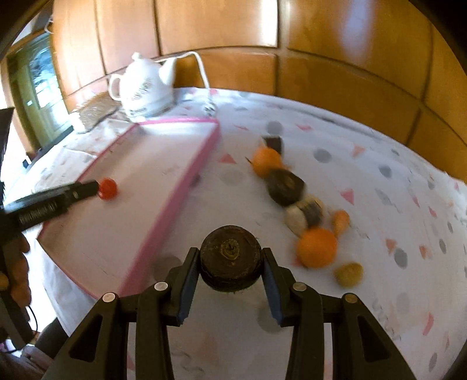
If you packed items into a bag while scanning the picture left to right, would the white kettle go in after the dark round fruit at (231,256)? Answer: no
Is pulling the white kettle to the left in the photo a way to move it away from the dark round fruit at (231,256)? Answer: yes
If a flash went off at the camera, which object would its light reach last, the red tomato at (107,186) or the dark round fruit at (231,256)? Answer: the red tomato
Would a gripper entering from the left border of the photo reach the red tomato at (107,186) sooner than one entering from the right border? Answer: yes
